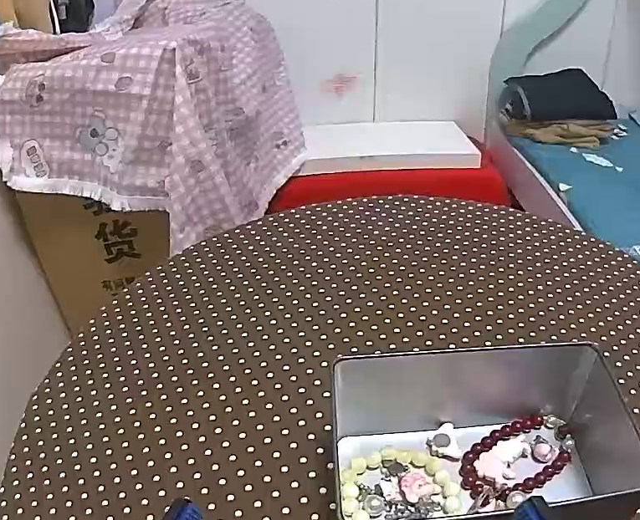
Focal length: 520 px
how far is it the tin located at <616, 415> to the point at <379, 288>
~0.222 m
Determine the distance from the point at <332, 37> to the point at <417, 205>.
~1.227 m
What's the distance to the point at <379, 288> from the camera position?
~0.412 m
